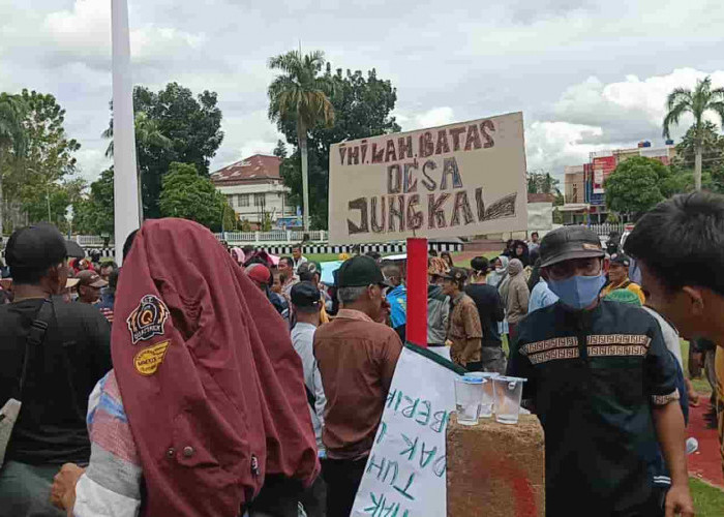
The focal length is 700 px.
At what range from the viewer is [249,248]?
14.6 metres

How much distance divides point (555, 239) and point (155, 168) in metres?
51.7

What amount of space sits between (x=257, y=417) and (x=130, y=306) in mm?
414

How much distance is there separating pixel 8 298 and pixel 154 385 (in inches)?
251

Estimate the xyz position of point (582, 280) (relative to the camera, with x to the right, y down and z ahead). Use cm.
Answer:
(89, 9, 283)

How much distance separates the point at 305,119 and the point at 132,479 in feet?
148

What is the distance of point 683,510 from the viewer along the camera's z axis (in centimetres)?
260

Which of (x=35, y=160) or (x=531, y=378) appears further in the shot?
(x=35, y=160)

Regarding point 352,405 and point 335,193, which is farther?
point 335,193

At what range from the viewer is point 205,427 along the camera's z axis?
163 centimetres

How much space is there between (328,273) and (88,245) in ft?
138

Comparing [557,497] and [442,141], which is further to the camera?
[442,141]

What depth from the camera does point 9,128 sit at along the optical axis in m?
46.2

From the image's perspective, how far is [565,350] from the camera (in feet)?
9.12

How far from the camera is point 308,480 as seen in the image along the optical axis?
199cm

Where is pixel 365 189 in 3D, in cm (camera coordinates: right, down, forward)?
(2, -46, 471)

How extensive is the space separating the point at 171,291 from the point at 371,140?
3.09 metres

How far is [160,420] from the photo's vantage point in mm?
1607

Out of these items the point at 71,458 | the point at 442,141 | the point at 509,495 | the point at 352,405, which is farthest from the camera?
the point at 442,141

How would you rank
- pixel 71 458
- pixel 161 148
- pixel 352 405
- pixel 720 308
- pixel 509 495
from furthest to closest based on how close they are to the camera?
pixel 161 148 > pixel 352 405 > pixel 71 458 > pixel 509 495 > pixel 720 308

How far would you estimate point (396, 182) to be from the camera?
4.61 m

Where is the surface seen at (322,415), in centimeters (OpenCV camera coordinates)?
(-22, 88, 396)

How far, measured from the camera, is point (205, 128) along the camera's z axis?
179 ft
